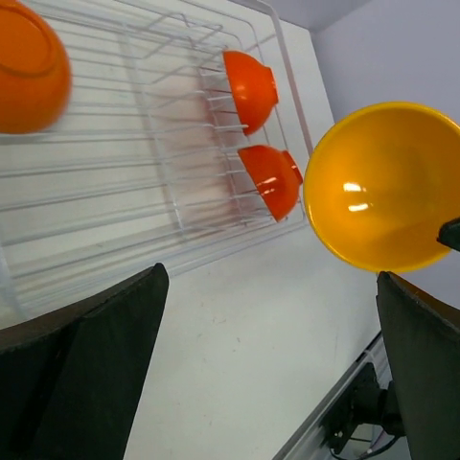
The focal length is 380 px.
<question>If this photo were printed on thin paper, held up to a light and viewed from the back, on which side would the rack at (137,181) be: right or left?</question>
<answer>Right.</answer>
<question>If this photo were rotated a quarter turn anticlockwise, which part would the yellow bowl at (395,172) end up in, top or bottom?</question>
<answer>Top.</answer>
